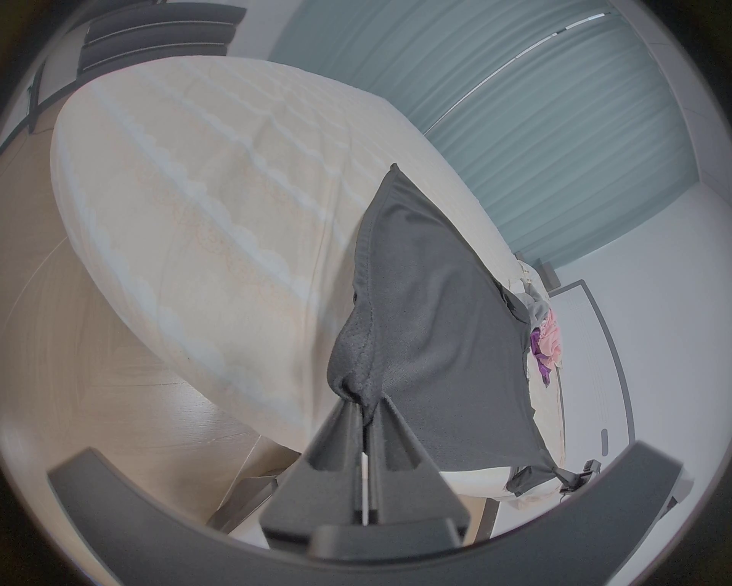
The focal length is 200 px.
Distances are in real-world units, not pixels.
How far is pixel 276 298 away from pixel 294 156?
17.2 centimetres

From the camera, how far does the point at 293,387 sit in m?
0.115

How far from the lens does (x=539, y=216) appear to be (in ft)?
4.168

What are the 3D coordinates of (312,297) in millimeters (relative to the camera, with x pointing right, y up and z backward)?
(-39, -3, -144)

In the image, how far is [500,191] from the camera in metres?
1.281

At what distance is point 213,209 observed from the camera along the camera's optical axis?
0.115m

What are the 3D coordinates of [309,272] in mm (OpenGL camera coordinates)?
(-43, 16, -151)

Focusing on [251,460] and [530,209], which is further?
[530,209]

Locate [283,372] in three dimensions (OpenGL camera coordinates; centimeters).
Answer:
(-5.1, -5.0, -11.4)

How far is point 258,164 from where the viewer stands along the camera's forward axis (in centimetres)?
15.4

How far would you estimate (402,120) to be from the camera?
80.4 centimetres

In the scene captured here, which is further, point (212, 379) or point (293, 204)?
point (293, 204)

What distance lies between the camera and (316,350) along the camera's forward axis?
13.1 cm

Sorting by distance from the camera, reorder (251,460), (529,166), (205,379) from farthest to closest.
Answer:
(529,166) → (251,460) → (205,379)

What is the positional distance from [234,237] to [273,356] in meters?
0.087

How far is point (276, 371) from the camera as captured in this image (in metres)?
0.112

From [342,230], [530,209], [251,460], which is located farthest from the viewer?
[530,209]

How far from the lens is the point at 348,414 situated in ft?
0.220

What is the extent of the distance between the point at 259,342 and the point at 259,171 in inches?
5.98

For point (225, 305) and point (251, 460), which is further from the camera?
point (251, 460)

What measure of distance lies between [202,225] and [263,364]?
10.1 cm

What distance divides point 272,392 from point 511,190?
1877 millimetres
